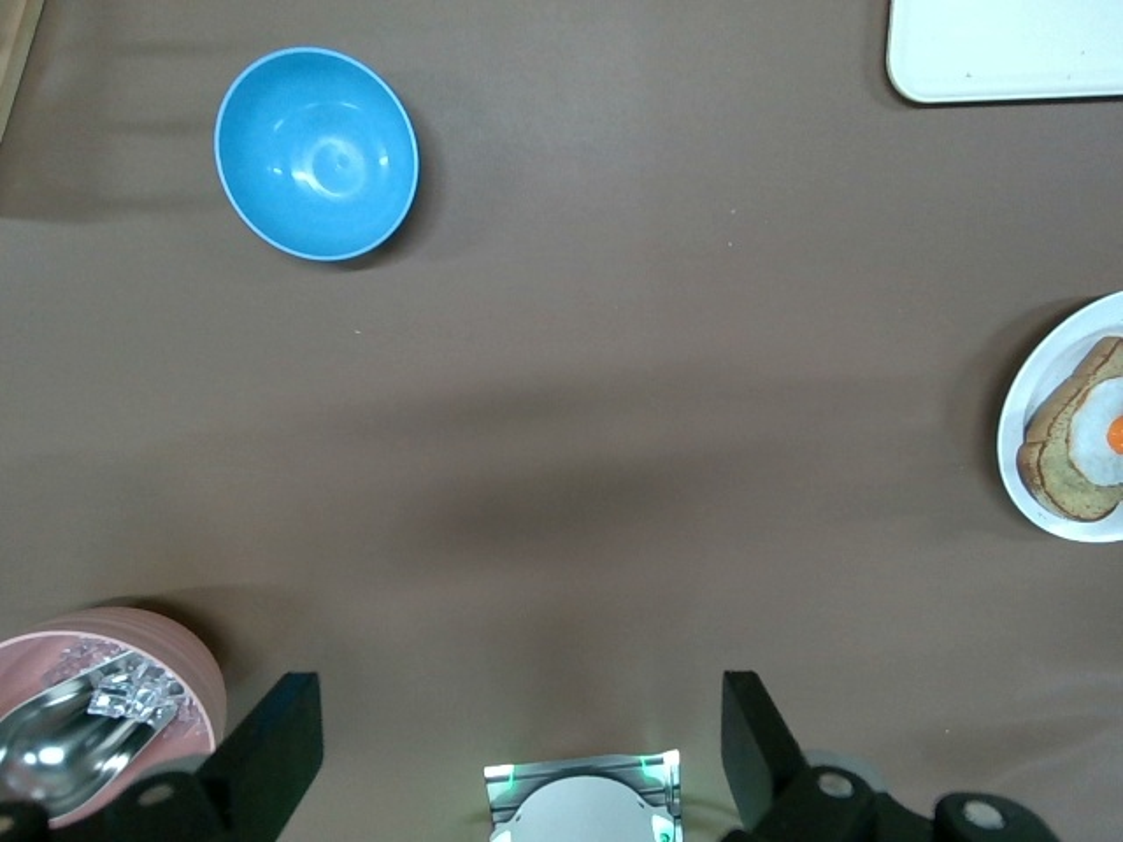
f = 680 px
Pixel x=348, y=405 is 0.0 inches above the table.
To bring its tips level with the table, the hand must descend 16.1 inches.
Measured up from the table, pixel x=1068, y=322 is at 1.1 inches.
